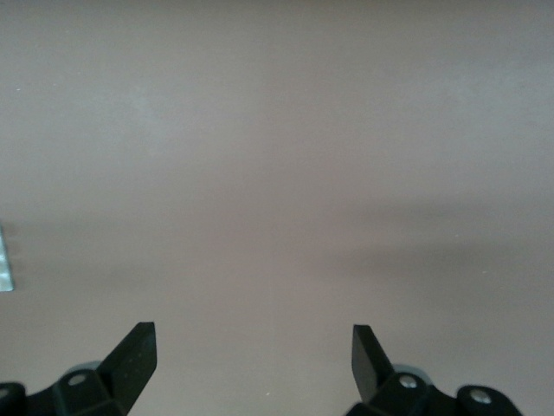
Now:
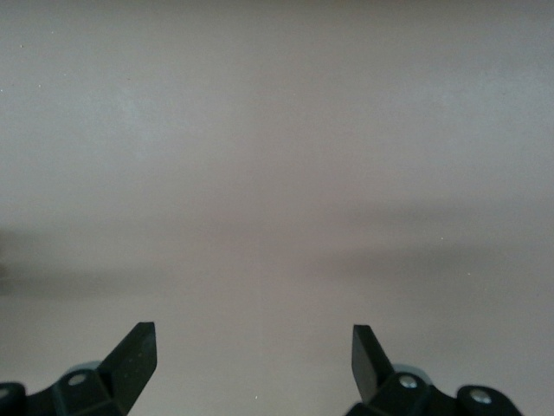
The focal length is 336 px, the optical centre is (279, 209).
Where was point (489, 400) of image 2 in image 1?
on the gripper
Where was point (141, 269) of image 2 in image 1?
[154, 265]
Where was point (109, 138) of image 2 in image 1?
[122, 135]
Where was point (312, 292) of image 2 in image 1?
[324, 289]
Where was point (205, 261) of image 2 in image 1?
[217, 257]
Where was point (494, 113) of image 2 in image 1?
[512, 107]
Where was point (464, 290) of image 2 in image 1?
[479, 289]
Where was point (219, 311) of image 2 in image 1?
[231, 307]
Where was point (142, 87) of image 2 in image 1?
[154, 85]
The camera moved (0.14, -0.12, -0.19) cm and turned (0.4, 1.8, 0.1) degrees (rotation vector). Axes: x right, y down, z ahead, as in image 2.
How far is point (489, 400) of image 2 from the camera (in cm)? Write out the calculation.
Same point in image 1: it moves with the camera, so can't triangulate
Depth by eye ≈ 9.2 cm
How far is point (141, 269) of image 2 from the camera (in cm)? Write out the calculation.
Same point in image 1: (154, 265)
Lens distortion: small
Without the rotation = (154, 265) rotated by (-0.4, -1.8, -0.1) degrees = (142, 268)
Disparity in x = 142 - 141 = 1 px, too small to triangulate
Depth by eye ≈ 55.8 cm
